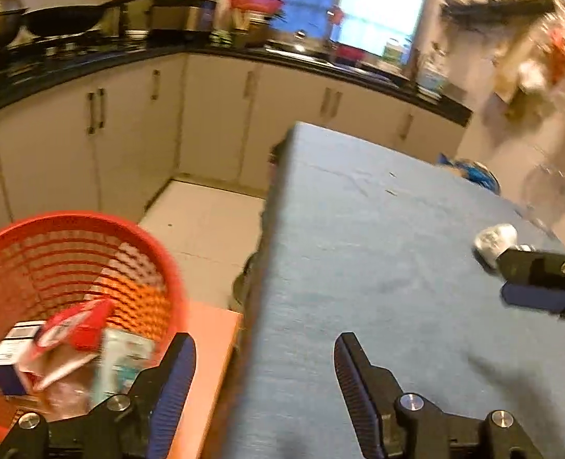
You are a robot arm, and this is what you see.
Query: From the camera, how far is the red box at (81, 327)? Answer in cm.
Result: 20.6 cm
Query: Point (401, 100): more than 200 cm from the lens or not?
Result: No
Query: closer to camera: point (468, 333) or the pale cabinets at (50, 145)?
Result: Point (468, 333)
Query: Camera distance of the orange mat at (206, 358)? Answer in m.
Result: 0.358 m
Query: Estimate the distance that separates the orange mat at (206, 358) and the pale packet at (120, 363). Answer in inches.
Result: 6.1 in
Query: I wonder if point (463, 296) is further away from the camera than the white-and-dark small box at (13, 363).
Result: Yes
